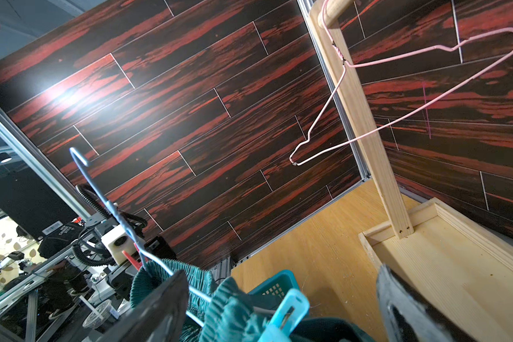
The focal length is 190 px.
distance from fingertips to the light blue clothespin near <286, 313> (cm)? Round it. 4
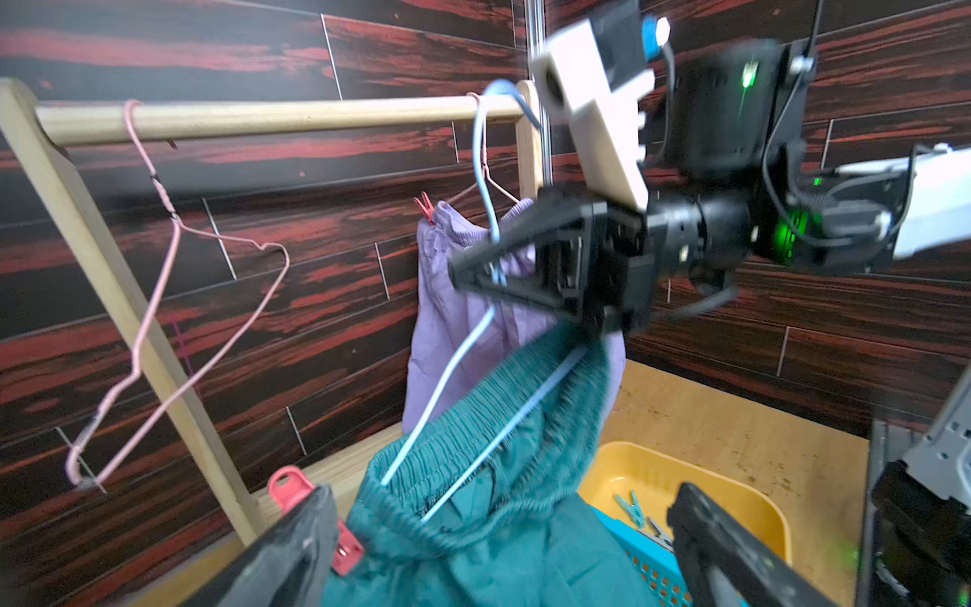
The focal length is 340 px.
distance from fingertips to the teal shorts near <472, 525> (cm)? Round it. 14
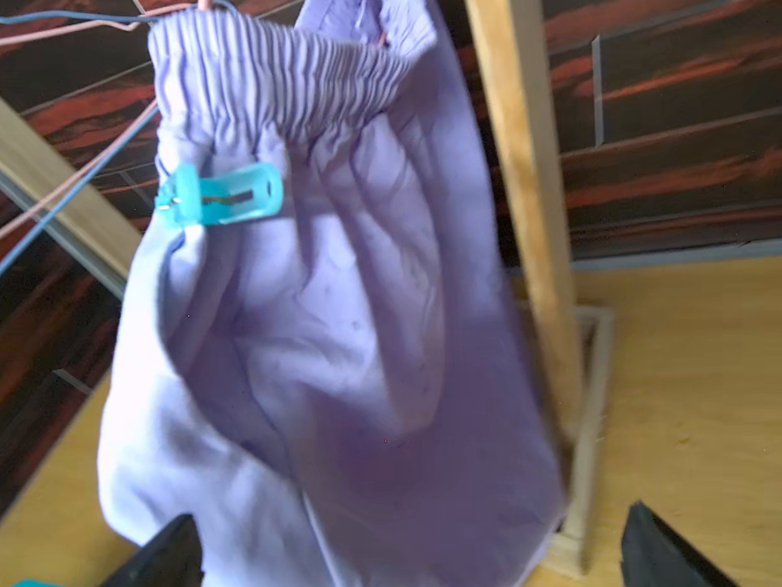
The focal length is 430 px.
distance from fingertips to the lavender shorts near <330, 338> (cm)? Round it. 9
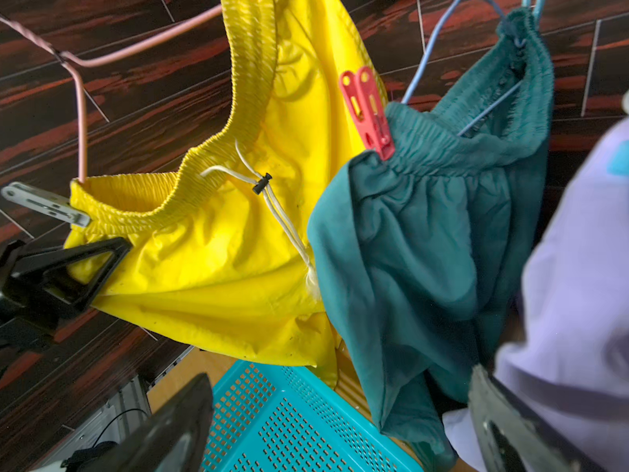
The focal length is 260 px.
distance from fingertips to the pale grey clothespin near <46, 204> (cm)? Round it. 31
